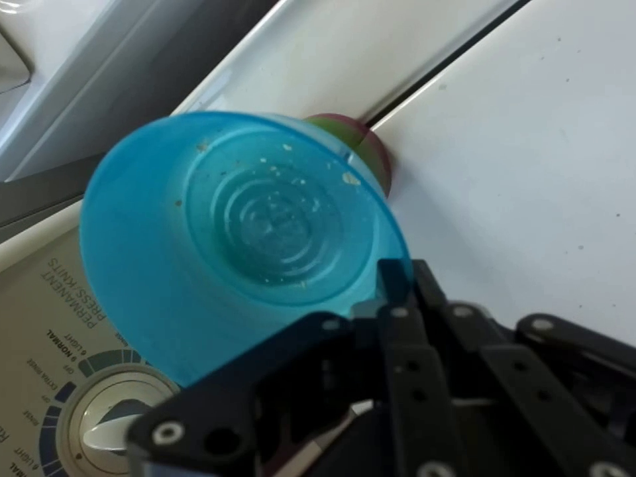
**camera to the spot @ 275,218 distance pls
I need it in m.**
0.197 m

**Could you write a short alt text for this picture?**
A black gripper at the rim of a translucent blue cup with crumbs inside, above a white appliance with a control dial.

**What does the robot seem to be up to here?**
It seems to be picking up or moving a blue cup on top of a laundry machine.

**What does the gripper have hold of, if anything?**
The rim of a blue plastic cup

